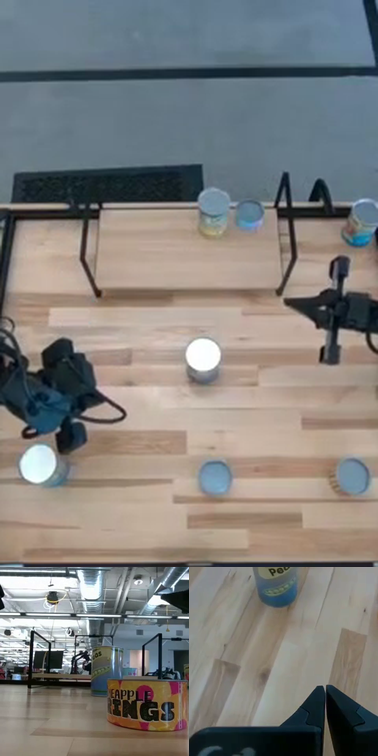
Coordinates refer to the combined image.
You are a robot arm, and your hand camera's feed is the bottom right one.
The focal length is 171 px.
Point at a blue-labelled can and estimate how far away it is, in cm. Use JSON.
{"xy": [276, 585], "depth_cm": 24.2}
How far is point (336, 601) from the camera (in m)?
0.31
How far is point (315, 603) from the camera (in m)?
0.30
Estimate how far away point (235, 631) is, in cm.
26.6
